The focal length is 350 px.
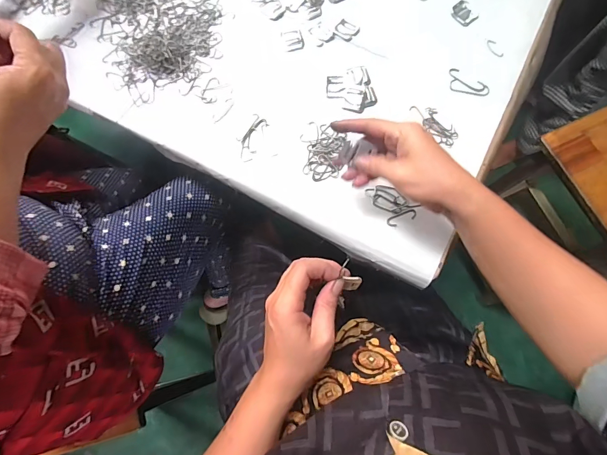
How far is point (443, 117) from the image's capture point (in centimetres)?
46.0

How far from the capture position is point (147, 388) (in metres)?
0.551

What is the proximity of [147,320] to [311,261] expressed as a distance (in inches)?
12.44

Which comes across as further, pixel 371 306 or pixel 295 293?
pixel 371 306

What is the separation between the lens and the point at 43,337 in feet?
1.196

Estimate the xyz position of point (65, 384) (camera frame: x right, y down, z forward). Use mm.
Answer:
(-257, 170, 392)

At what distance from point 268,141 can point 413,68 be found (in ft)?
0.743

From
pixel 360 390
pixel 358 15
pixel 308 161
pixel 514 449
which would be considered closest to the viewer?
pixel 514 449

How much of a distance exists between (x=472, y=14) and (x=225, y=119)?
0.389 meters

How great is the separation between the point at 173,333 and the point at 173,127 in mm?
876

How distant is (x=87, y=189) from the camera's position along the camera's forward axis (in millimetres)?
623

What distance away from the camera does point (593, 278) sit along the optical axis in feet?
0.952

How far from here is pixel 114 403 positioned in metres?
0.500

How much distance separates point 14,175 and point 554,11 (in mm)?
695

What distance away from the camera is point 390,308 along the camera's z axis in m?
0.508

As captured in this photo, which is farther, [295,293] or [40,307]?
[40,307]

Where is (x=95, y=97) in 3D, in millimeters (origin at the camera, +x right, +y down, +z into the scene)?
(-296, -186, 502)

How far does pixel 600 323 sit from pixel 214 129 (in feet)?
1.496

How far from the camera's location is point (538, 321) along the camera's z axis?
1.007 ft

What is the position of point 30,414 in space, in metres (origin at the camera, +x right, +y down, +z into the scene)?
(-0.277, 0.189, 0.368)

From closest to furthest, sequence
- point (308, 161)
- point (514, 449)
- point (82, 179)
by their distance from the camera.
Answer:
point (514, 449)
point (308, 161)
point (82, 179)

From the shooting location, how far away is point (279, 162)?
45.7 cm

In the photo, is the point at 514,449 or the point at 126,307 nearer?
the point at 514,449
